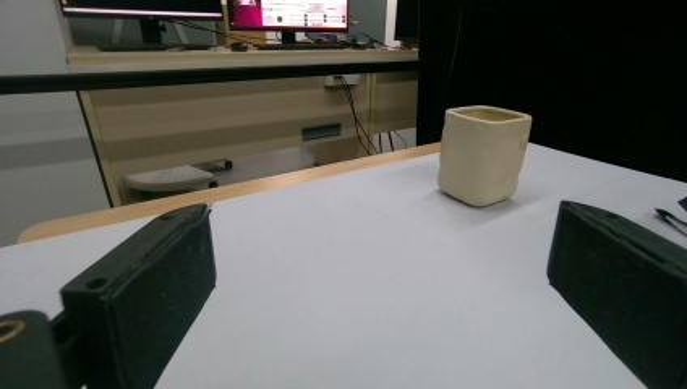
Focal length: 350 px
the cup at <485, 135>, width
[inches] Reply in plain English.
Answer: Close to 3.9in.
Report the depth value at the cup at <485, 135>. [inches] Reply in plain English.
Answer: Somewhere near 15.5in.
